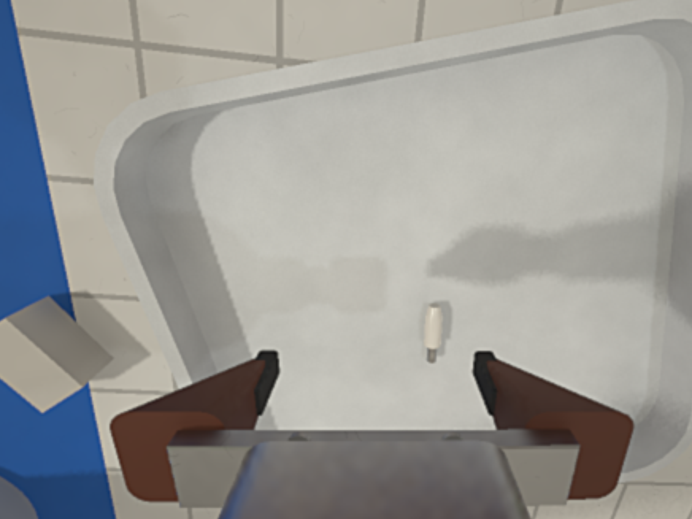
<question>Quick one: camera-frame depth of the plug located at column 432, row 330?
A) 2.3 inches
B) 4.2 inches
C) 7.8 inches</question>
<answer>C</answer>
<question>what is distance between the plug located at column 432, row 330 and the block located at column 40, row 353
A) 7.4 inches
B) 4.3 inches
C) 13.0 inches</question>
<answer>A</answer>
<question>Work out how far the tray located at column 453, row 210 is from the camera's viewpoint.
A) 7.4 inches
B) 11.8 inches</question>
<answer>A</answer>
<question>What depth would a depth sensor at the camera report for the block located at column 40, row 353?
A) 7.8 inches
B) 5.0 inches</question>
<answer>A</answer>
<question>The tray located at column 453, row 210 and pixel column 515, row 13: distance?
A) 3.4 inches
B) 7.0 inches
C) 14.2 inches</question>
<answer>A</answer>
